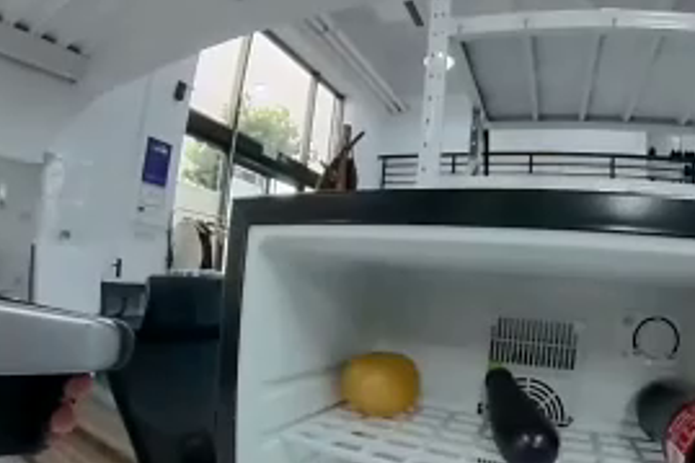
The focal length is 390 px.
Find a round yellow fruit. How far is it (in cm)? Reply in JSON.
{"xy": [378, 384], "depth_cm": 32.9}
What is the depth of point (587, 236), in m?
0.182
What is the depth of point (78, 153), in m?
2.581
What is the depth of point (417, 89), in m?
6.076
